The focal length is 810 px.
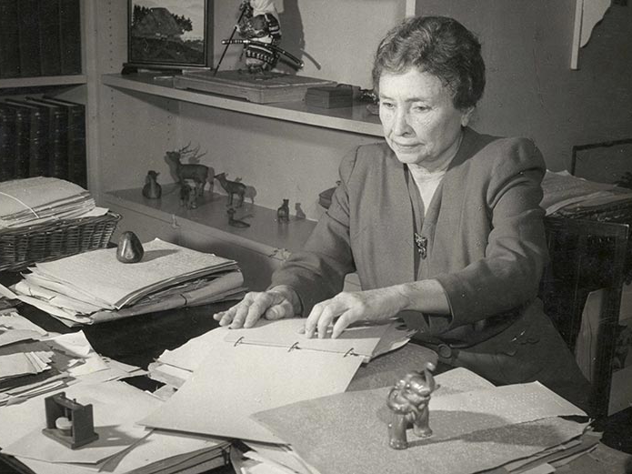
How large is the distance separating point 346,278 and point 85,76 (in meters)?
1.35

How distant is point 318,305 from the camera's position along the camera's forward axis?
47.1 inches

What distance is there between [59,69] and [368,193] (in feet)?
5.74

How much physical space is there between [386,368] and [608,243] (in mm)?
733

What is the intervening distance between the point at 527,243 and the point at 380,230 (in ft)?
1.00

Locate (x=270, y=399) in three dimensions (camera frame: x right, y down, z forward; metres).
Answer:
(-0.06, 0.20, 1.02)

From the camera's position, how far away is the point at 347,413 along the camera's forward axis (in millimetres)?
967

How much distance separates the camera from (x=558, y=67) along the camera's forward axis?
2268 millimetres

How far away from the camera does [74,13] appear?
2.94 meters

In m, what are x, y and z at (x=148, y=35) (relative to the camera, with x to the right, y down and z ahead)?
(-0.63, -0.76, 3.08)

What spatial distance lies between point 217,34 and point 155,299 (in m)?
1.85

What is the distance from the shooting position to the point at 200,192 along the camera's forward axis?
10.3 ft

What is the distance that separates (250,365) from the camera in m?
1.12

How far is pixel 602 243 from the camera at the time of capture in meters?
1.65

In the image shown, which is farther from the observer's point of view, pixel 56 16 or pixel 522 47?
pixel 56 16

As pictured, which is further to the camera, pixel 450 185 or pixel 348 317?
pixel 450 185

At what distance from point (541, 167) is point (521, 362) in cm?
37

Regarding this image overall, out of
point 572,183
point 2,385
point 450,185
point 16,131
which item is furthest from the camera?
point 16,131

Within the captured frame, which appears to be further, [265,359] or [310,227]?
[310,227]

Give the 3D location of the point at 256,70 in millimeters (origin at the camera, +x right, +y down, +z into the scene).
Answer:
(-197, -555, 2716)

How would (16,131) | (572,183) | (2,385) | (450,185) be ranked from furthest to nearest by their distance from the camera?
(16,131) > (572,183) > (450,185) > (2,385)

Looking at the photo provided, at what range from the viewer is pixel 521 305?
1554mm

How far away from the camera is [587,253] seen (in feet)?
5.54
